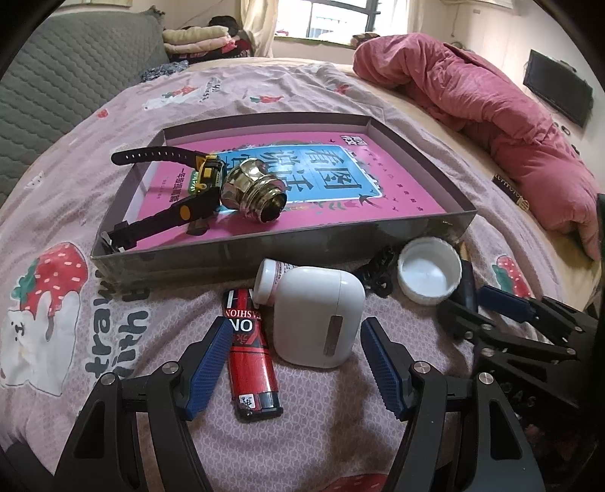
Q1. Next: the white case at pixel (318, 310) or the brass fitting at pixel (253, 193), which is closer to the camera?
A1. white case

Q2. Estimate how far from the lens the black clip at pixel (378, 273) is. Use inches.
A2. 5.9

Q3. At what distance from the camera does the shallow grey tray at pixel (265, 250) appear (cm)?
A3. 13.3

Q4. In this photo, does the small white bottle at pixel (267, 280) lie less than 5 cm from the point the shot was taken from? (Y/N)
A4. N

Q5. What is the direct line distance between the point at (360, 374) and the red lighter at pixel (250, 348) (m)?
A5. 0.063

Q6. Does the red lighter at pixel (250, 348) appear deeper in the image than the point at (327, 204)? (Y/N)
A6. N

